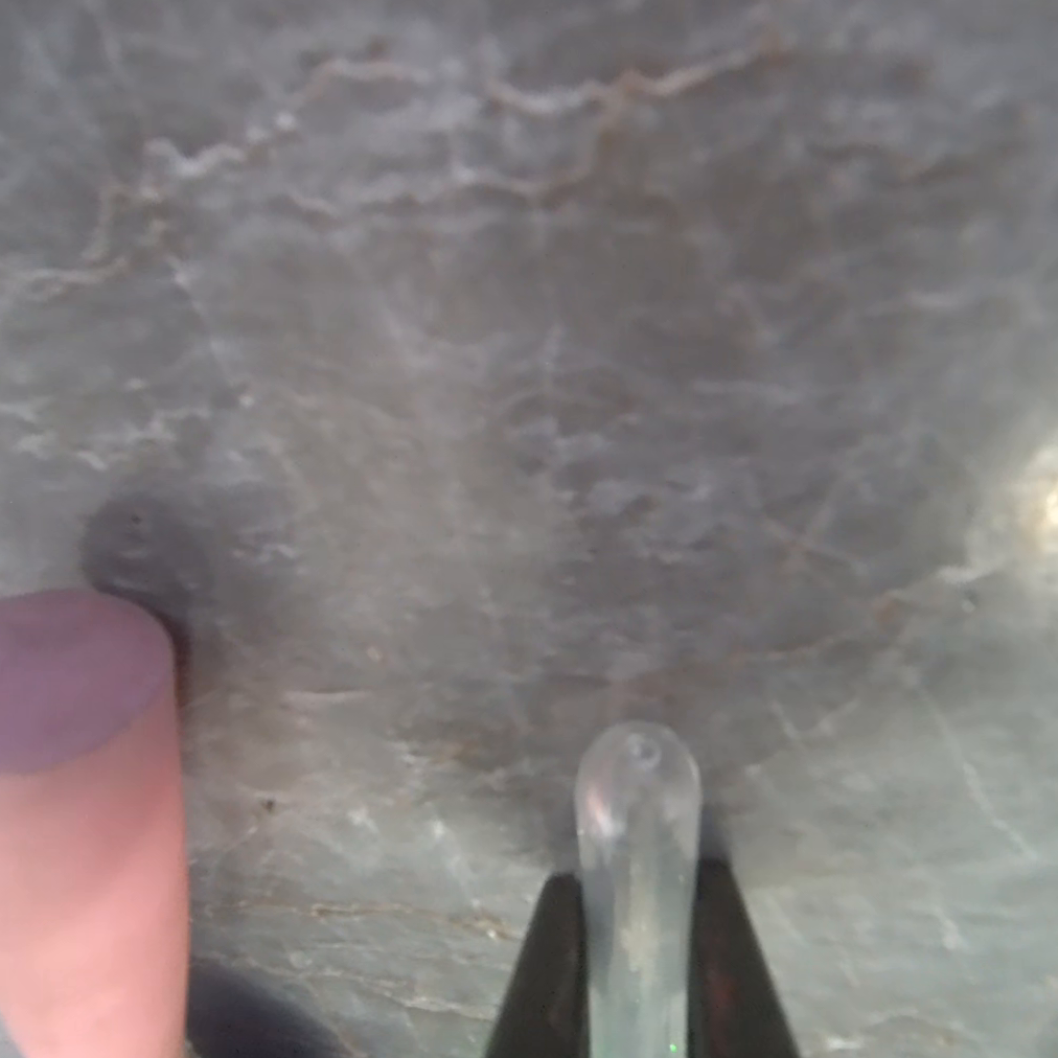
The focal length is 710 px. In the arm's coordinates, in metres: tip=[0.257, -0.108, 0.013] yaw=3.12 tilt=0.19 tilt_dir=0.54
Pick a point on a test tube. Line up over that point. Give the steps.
Test tube: pixel (636, 776)
Going straight down, the gripper lands at: (623, 896)
Gap right in the picture ≈ 0.001 m
Gap up in the picture ≈ 0.025 m
Picture right, in the arm's axes = (cos(yaw), sin(yaw)) = (cos(3.12), sin(3.12)) = (-1.000, 0.022)
Picture up, in the arm's axes = (-sin(yaw), cos(yaw)) = (-0.022, -1.000)
Move = gap right × picture right + gap up × picture up = 0.001 × (-1.000, 0.022) + 0.025 × (-0.022, -1.000) = (-0.002, -0.025) m
Target = tip + move = (0.257, -0.108) + (-0.002, -0.025) = (0.255, -0.133) m
Length of the move = √((-0.002)² + (-0.025)²) = 0.025 m
Lined up to begin with (within 0.02 m)? 0.025 ≥ 0.02, so no
